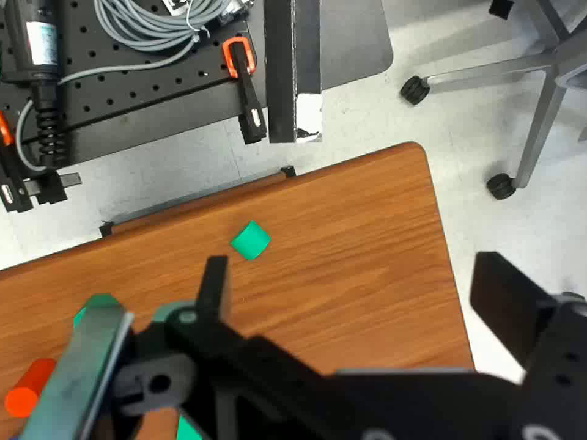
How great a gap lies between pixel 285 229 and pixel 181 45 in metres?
0.222

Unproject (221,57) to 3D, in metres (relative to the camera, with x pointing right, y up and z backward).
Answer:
(-0.076, 0.172, -0.474)

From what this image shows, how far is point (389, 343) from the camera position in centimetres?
51.9

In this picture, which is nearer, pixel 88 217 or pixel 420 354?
pixel 420 354

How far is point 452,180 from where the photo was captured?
4.110 ft

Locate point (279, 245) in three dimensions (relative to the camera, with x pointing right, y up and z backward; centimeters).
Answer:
(-1.5, -2.7, -48.3)

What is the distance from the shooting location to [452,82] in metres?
1.185

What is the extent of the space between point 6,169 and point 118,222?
719mm

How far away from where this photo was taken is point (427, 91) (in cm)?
115.7

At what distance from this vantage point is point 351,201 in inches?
18.92

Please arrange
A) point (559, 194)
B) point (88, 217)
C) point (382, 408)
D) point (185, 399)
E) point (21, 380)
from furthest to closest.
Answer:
1. point (559, 194)
2. point (88, 217)
3. point (21, 380)
4. point (185, 399)
5. point (382, 408)

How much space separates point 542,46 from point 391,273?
1047 mm

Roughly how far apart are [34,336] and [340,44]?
45.5 centimetres

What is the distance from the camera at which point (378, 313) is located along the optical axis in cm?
51.1

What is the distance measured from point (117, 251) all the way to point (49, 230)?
2.660 ft

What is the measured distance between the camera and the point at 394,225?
0.492m

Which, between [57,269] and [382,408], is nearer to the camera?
[382,408]

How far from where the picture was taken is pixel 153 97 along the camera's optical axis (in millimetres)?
474

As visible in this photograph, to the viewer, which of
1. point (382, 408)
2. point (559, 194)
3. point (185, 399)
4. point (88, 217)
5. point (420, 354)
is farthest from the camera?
point (559, 194)

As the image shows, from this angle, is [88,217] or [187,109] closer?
[187,109]

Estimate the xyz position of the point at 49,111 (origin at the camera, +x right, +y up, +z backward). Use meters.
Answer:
(-0.248, 0.111, -0.450)

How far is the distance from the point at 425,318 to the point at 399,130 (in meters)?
0.787

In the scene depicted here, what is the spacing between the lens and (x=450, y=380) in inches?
3.77
